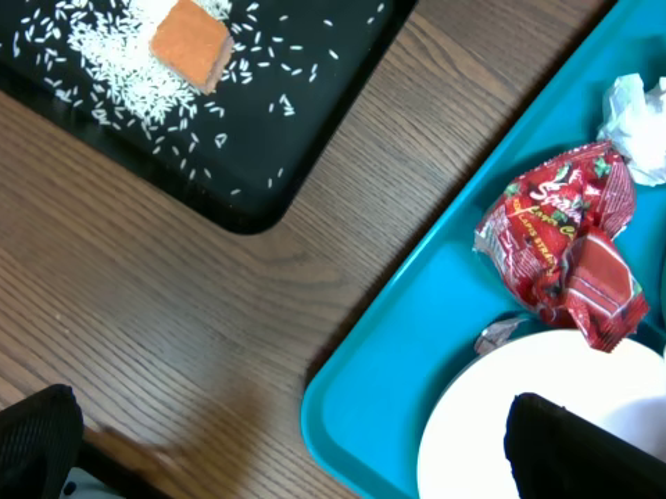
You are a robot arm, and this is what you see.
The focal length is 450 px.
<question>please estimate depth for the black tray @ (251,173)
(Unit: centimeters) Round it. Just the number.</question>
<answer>29</answer>
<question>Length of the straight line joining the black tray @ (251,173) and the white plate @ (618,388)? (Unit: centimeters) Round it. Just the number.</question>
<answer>28</answer>
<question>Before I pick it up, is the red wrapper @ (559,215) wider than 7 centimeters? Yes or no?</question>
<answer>Yes</answer>
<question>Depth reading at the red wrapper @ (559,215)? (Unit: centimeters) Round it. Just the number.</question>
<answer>27</answer>
